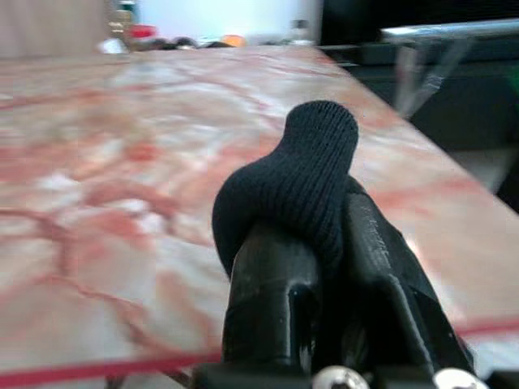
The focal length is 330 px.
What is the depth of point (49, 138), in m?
0.422
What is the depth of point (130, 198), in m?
0.309
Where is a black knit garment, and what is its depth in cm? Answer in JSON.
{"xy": [293, 188], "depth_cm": 6.5}
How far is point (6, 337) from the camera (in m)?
0.192
